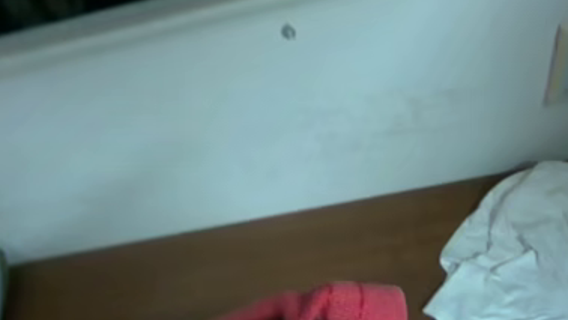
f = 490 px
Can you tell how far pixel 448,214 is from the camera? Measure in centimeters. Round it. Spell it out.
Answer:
Seventy-six centimetres.
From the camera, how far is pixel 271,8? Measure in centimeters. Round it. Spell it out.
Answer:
Fifty-nine centimetres.
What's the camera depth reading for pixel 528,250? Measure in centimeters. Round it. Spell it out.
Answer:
Sixty-seven centimetres.
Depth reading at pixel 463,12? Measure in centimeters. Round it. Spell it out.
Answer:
Sixty-one centimetres.
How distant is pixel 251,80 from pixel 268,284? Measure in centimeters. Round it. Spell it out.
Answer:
Thirty-one centimetres.
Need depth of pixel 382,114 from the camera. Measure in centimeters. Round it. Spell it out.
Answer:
Seventy-one centimetres.
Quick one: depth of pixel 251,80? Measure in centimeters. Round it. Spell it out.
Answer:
Sixty-six centimetres.
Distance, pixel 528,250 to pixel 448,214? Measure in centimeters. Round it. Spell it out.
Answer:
Thirteen centimetres.
